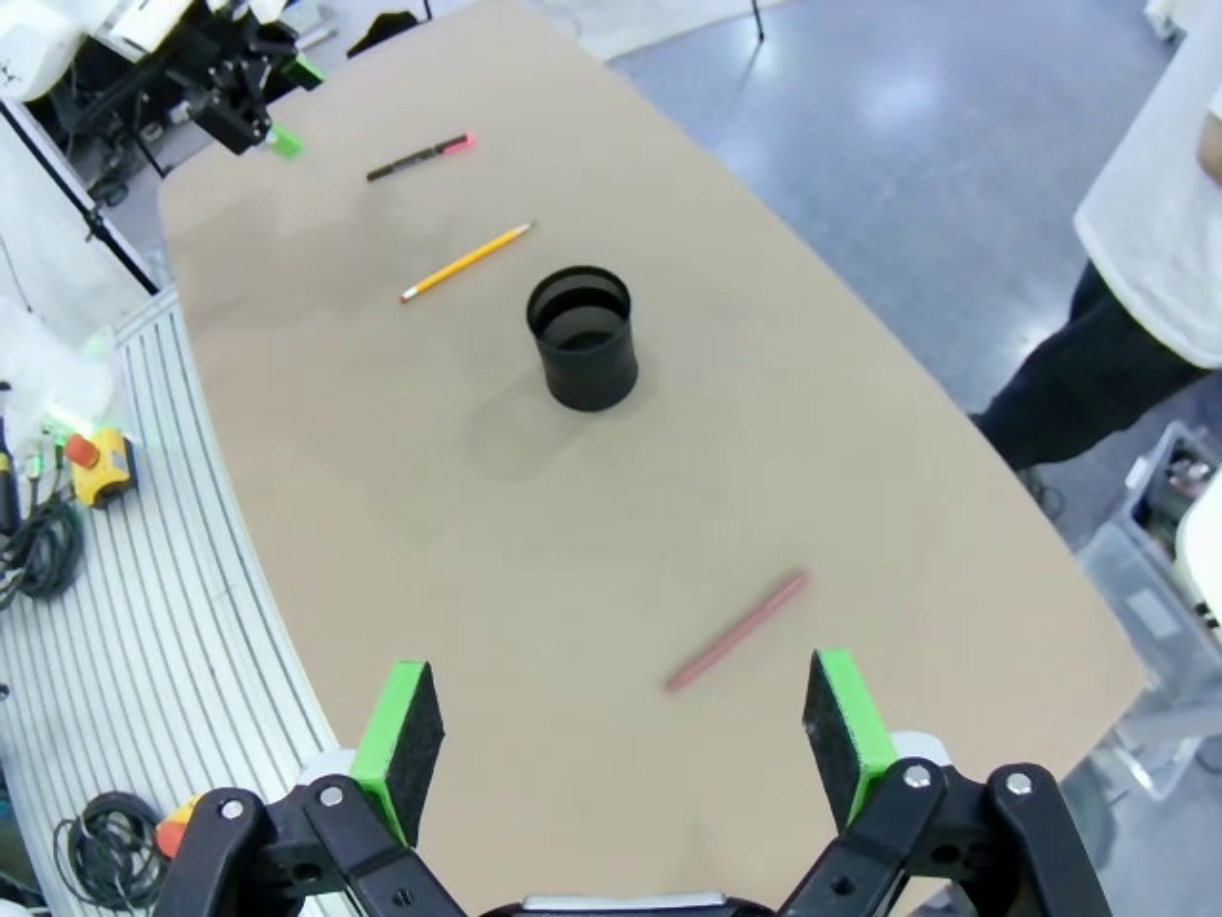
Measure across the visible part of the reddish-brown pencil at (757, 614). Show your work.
True size ~ 14.1 cm
Opposite edges: (667, 691), (807, 572)
Size in pixels = sqrt((807 - 667)**2 + (691 - 572)**2) = 184 px
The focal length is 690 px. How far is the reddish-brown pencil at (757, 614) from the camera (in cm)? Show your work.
Distance from the camera = focal length * true size / size in pixels = 690 * 14.1 / 184 = 52.9 cm
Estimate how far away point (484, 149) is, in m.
0.736
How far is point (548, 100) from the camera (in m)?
0.761
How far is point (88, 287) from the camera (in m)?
1.621
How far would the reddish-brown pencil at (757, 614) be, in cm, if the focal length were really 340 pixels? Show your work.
Distance from the camera = focal length * true size / size in pixels = 340 * 14.1 / 184 = 26.1 cm
